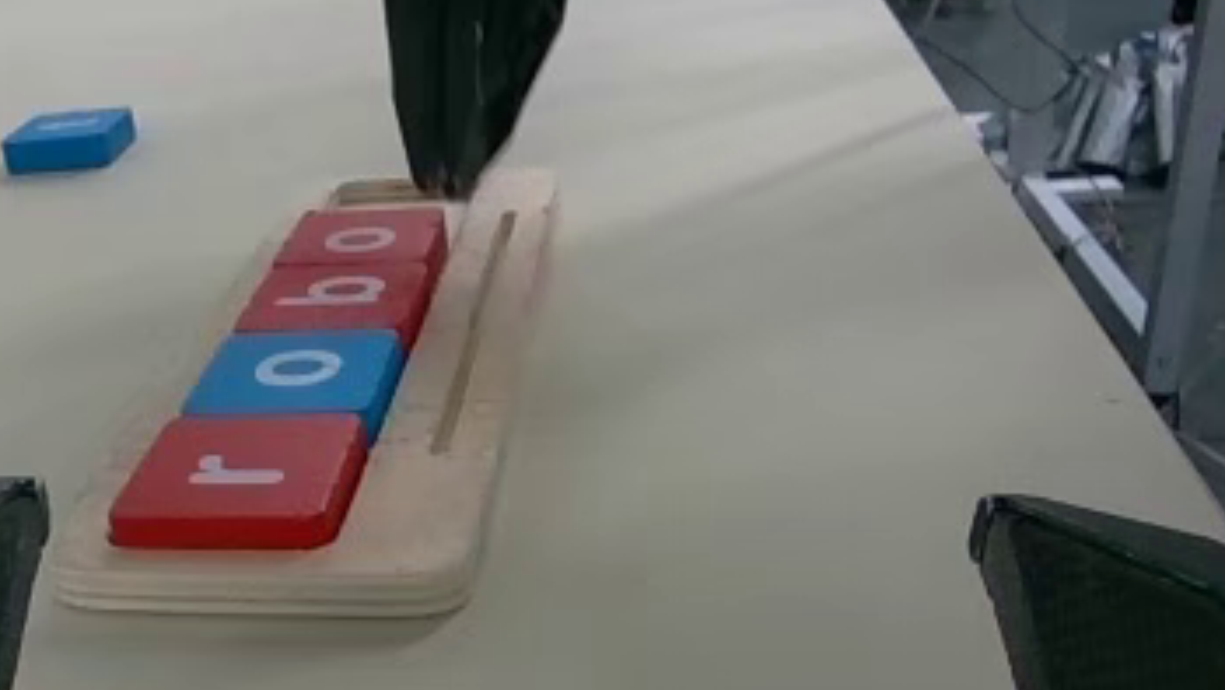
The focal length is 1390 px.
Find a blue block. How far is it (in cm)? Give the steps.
Position in the image: (68, 141)
Edges: (1, 147), (133, 136)
Size in pixels = sqrt((133 - 1)^2 + (147 - 136)^2) = 132 px
Actual size: about 3.6 cm
Distance from the camera = focal length * actual size / size in pixels = 1390 * 3.6 / 132 = 37.9 cm
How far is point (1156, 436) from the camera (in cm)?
20.3
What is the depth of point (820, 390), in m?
0.225
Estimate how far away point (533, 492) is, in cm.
20.5
